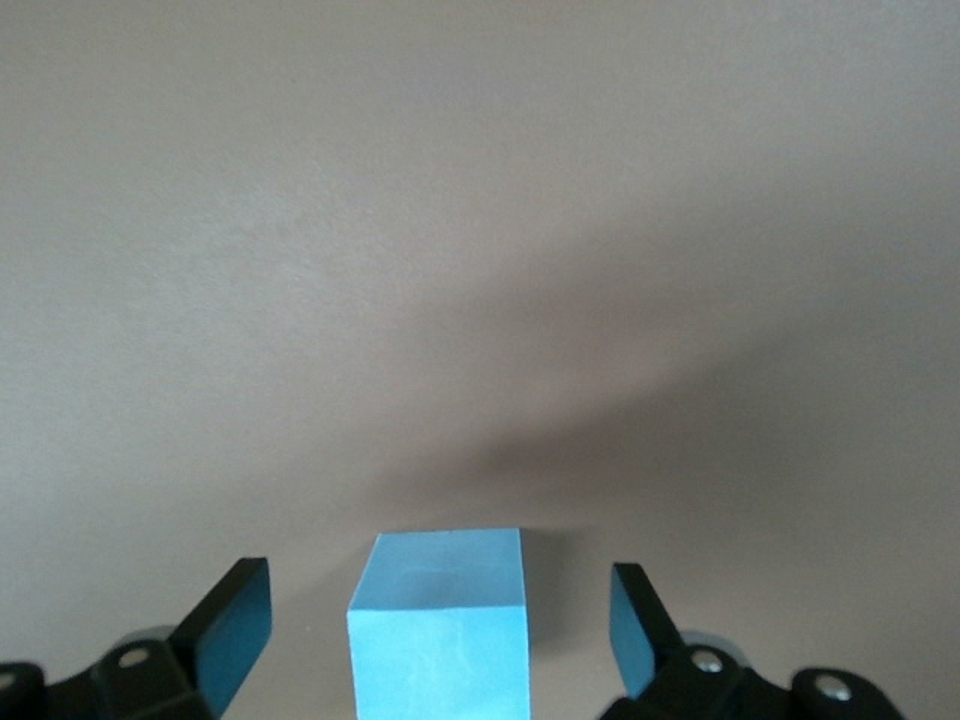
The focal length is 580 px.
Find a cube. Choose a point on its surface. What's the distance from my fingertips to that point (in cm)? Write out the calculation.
Where the fingertips would meet: pixel (445, 573), depth ≈ 16.4 cm
Cube: pixel (440, 627), depth ≈ 19.2 cm
Ahead = object depth − fingertip depth = 19.2 − 16.4 = 2.8 cm
Right of the fingertips ≈ -0.4 cm
Down from the fingertips ≈ 2.8 cm
Total distance = √(ahead² + right² + down²) = √(2.8² + (-0.4)² + 2.8²) = 4.0 cm
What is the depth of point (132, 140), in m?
0.227
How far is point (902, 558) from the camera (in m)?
0.251
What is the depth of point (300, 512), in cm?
25.1
